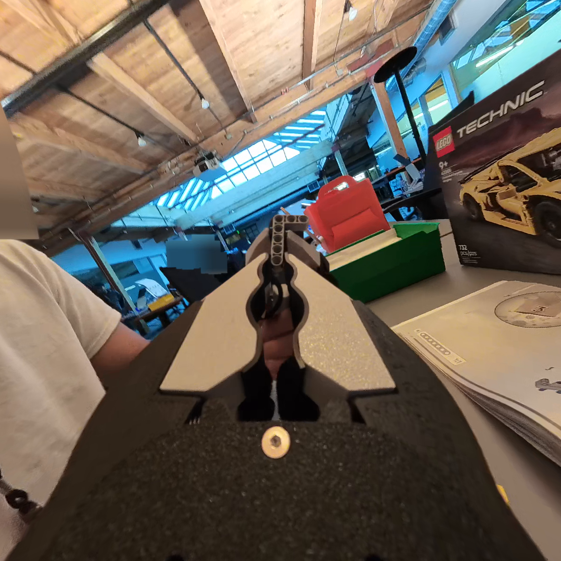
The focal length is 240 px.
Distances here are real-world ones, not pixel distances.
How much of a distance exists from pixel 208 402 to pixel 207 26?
415.5cm

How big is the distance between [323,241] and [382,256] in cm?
60.5

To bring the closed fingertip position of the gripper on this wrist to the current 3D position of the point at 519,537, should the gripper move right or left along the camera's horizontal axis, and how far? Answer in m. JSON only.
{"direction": "right", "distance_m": 0.042}

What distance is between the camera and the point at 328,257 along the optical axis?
0.68 metres

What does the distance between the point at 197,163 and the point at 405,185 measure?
12.411 ft

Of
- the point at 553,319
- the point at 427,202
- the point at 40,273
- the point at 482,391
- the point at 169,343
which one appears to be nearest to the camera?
the point at 169,343

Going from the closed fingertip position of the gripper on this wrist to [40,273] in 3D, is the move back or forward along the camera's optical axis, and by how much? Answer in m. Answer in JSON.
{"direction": "forward", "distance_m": 0.174}

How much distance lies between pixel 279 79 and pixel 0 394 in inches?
215.70

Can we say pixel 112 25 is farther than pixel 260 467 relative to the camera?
Yes

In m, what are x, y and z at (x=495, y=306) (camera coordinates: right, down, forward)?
(0.295, 0.035, 0.323)

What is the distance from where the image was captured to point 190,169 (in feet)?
16.10

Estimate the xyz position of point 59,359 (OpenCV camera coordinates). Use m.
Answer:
(-0.280, 0.100, 0.298)

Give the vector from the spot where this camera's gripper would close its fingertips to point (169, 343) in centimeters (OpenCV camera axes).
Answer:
(-3.6, 3.6, -7.5)

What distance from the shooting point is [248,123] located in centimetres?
473.0

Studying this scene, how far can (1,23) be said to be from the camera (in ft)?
6.34

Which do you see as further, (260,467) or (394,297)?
(394,297)

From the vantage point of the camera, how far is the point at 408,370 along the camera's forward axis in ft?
0.22

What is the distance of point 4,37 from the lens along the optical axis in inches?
79.47

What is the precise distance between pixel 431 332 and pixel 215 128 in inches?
219.19

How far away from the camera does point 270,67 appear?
3833 millimetres

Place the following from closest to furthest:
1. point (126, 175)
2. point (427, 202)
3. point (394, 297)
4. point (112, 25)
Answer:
point (394, 297)
point (427, 202)
point (112, 25)
point (126, 175)

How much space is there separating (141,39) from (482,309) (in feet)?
12.96

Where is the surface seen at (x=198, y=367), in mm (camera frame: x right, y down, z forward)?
(-24, 26, 69)

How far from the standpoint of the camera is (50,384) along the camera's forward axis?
28.0 centimetres

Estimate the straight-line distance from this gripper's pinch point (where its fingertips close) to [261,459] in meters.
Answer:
0.12

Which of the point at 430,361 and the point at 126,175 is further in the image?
the point at 126,175

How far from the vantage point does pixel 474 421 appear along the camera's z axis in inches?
8.02
